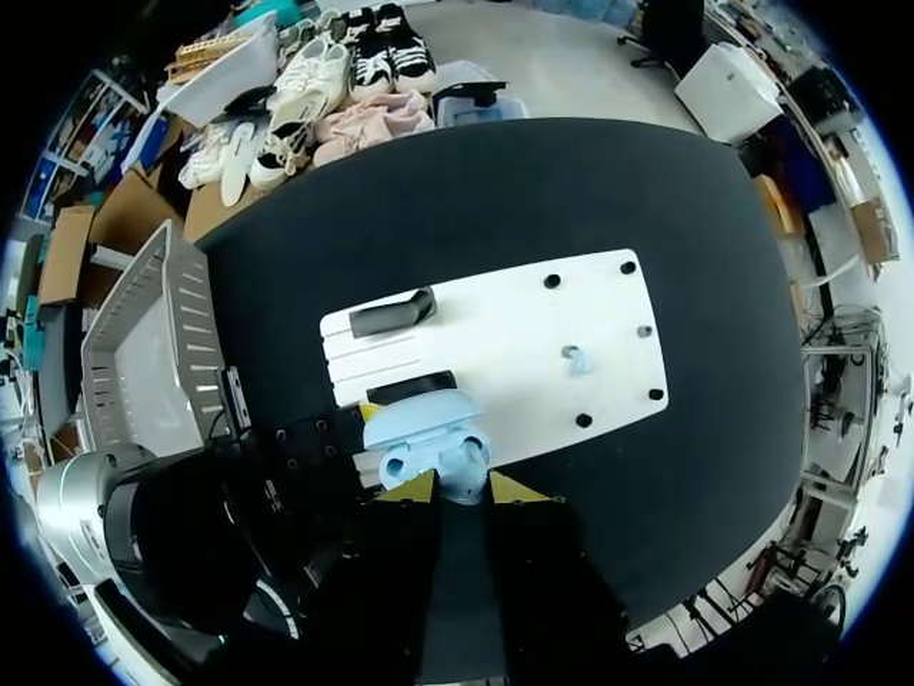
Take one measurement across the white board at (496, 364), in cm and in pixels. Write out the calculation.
Physical span: about 15.8 cm
Edges: (478, 276), (517, 461)
Span in the image = sqrt((517 - 478)^2 + (461 - 276)^2) = 189 px
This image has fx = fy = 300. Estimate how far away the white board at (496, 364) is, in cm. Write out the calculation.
Distance = focal length * physical span / span in the image = 300 * 15.8 / 189 = 25.1 cm
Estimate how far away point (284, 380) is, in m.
0.247
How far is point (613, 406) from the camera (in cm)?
24.3
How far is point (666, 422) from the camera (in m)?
0.253
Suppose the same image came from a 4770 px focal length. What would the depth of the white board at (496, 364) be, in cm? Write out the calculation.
Distance = focal length * physical span / span in the image = 4770 * 15.8 / 189 = 398.8 cm
